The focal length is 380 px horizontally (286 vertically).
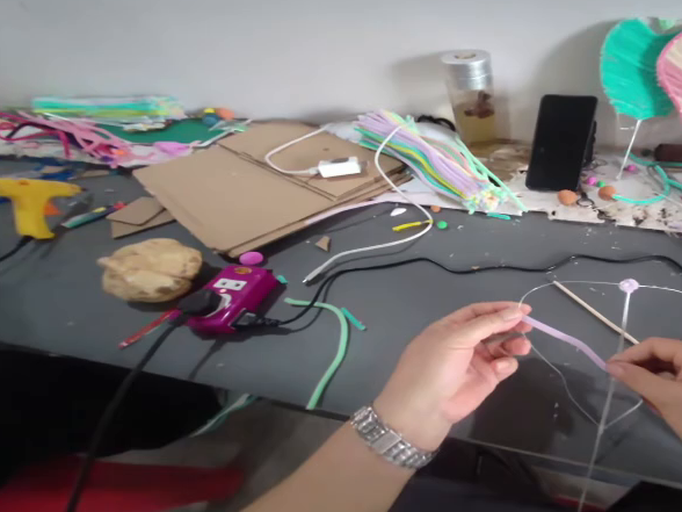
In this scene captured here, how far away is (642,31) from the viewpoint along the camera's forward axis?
0.366 metres

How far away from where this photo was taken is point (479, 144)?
64.4 centimetres

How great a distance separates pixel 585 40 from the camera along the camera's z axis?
1.524 feet

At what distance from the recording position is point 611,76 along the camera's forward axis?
1.326ft

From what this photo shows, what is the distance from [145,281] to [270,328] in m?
0.161

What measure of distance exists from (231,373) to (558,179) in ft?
1.590

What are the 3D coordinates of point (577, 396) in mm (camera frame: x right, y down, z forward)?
(197, 167, 281)

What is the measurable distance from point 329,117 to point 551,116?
17.84 inches

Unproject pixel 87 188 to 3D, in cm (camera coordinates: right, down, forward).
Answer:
(-38.0, -14.4, 86.1)

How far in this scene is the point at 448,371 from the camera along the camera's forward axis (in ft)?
0.803

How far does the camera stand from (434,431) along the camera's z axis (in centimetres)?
23.9

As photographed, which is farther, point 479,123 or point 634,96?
point 479,123

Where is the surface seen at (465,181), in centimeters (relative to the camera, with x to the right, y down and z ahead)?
(15.5, -13.2, 48.3)

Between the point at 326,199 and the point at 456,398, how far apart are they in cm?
43.5

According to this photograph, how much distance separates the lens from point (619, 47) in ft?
1.265

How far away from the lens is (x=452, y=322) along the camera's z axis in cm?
29.4

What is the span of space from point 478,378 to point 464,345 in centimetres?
4.5

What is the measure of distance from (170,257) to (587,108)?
560 millimetres

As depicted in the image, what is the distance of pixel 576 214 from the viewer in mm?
437
